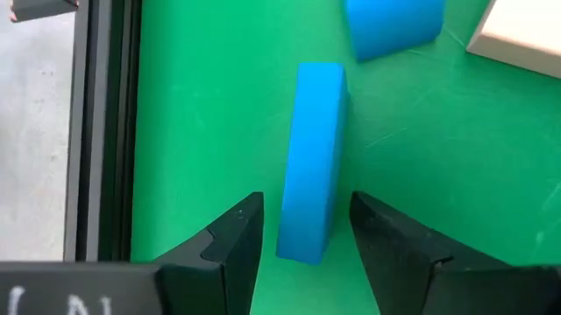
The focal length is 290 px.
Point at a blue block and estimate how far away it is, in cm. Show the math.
Location: (299, 209)
Opposite edges: (301, 261), (325, 63)
Span in the image = √((325 - 301)² + (261 - 63)²) = 199 px
True span ≈ 6.2 cm
Distance from the camera = focal length × true span / span in the image = 290 × 6.2 / 199 = 9.0 cm
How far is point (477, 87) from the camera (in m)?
0.100
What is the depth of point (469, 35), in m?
0.101
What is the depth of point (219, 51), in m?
0.126
